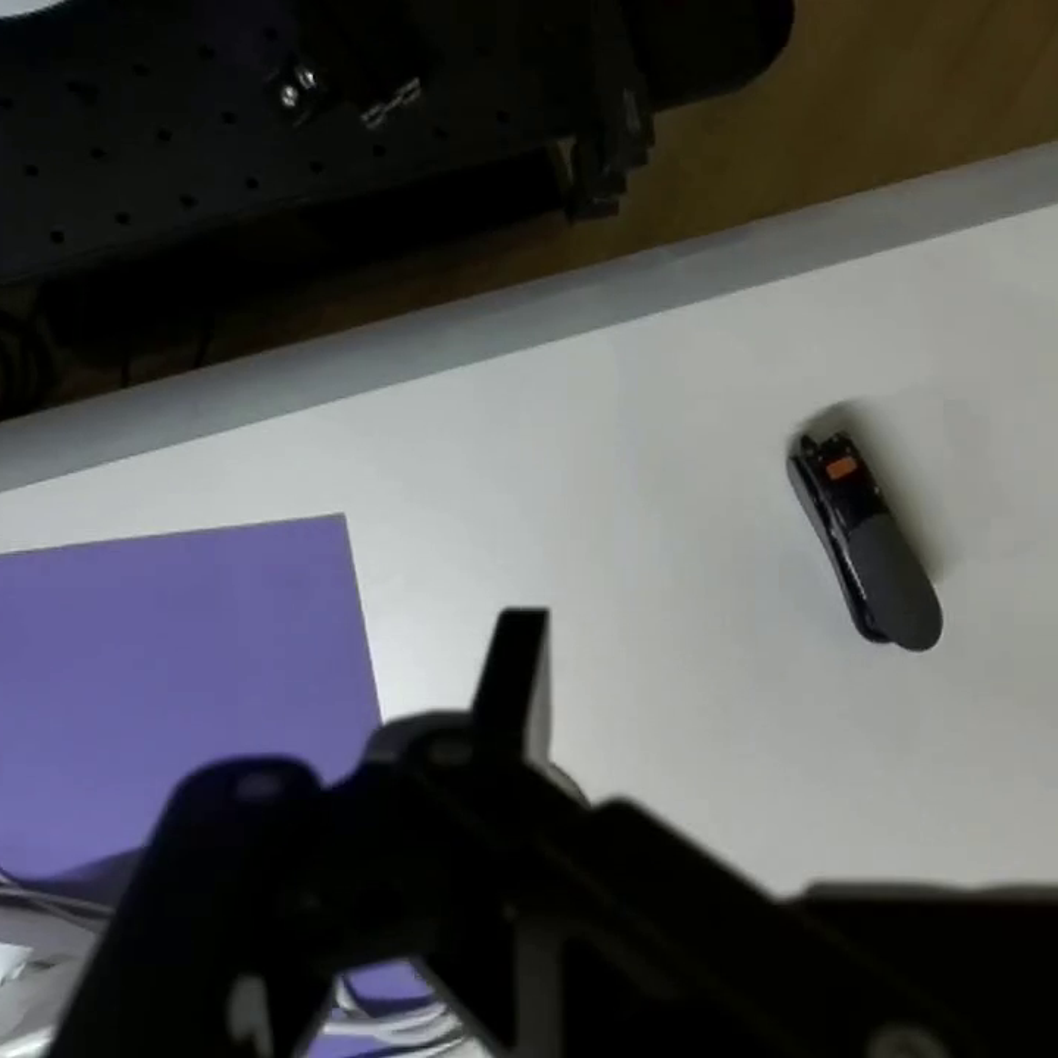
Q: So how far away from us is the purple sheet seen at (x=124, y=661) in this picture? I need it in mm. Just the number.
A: 583
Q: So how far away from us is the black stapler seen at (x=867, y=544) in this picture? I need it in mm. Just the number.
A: 581
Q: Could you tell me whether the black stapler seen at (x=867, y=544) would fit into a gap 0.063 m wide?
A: yes
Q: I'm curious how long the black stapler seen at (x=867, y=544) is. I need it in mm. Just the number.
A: 126
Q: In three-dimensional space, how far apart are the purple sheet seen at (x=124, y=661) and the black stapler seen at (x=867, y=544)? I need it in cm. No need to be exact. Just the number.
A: 41
